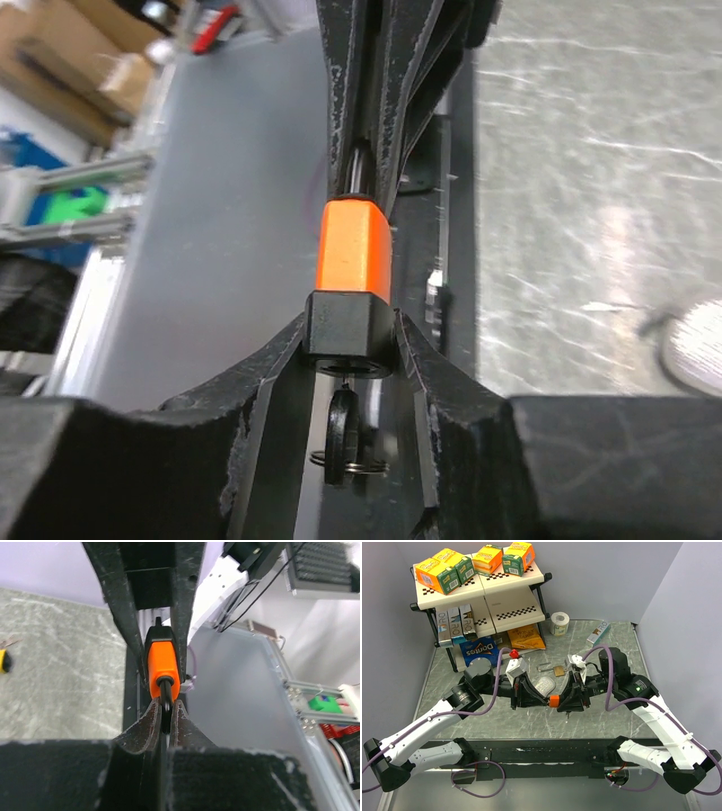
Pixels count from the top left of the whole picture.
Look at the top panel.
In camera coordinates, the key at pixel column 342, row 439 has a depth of 12.0 centimetres.
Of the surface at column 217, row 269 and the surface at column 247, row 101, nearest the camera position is the surface at column 217, row 269.
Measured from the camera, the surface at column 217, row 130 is 73.2 centimetres away.
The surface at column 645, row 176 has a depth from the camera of 45.3 centimetres.
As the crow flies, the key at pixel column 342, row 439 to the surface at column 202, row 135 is 72.9 centimetres.
